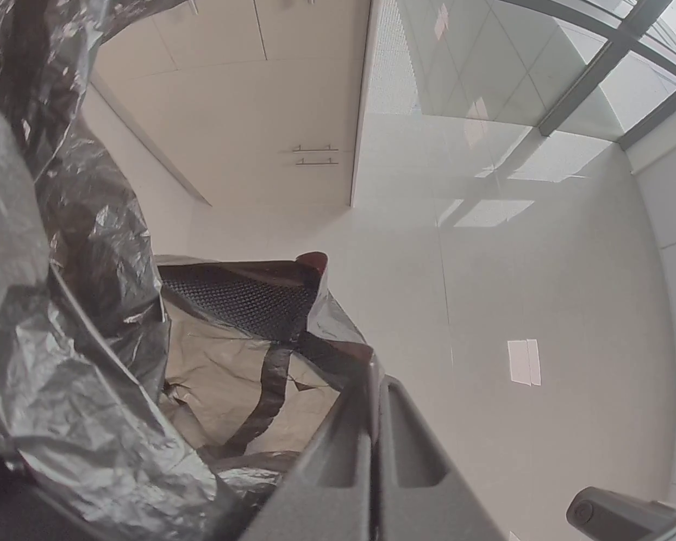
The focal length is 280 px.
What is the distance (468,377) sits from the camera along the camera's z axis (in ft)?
3.629

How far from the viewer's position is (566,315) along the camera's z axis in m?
1.136

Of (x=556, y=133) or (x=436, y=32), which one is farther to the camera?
(x=556, y=133)

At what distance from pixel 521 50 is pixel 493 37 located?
0.180m

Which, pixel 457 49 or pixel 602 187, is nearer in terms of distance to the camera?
pixel 457 49

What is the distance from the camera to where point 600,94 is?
105.2 cm

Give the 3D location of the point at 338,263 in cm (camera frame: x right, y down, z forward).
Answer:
(0.1, -3.2, 122.9)

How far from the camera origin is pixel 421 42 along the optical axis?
908mm

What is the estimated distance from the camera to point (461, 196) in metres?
1.289

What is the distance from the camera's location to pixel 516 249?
122.1 cm

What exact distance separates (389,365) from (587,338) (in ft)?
3.437

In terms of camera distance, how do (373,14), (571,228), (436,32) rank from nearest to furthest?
1. (373,14)
2. (436,32)
3. (571,228)

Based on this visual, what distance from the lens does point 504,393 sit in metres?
1.081

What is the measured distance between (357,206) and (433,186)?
1.313 ft

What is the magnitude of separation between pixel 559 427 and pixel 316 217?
155.1 cm

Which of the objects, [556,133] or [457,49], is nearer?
[457,49]

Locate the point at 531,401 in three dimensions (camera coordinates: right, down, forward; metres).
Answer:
(0.861, 0.631, 1.064)

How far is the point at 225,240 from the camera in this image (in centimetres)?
126.8

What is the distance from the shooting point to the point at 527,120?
4.403ft

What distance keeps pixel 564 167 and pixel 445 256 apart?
1.059 meters

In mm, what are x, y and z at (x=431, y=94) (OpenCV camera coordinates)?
(472, -910, 1233)

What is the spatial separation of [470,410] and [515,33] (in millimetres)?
1640

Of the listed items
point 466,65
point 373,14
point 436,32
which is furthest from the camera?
point 466,65
